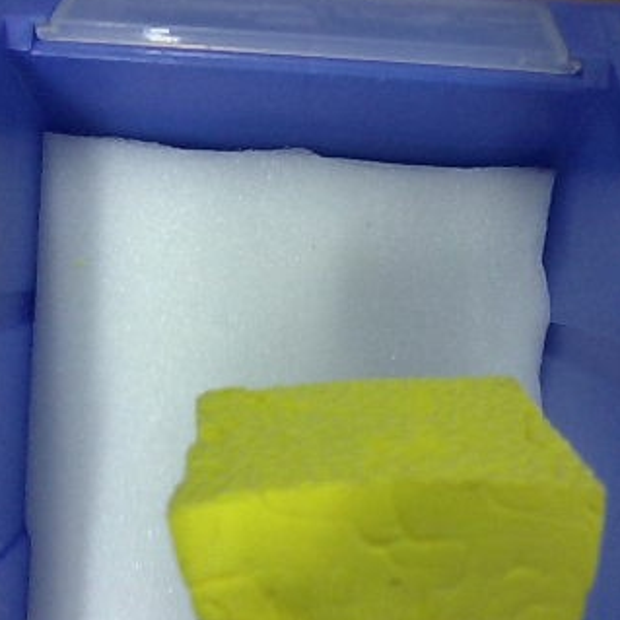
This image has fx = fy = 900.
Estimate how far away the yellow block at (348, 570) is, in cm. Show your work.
Real span ≈ 5.8 cm
Opposite edges: (183, 570), (593, 570)
Span in the image = 593 - 183 = 410 px
Depth = focal length · real span / span in the image = 900 · 5.8 / 410 = 12.7 cm
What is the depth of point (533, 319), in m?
0.302
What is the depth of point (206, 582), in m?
0.129
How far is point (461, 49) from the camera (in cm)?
26.1
